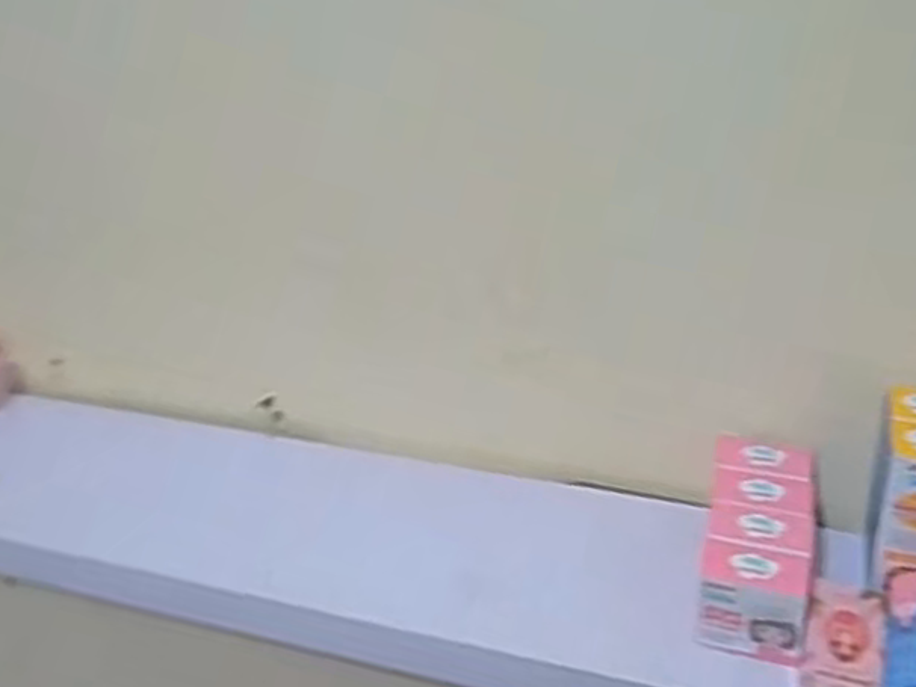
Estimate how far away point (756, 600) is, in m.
0.551
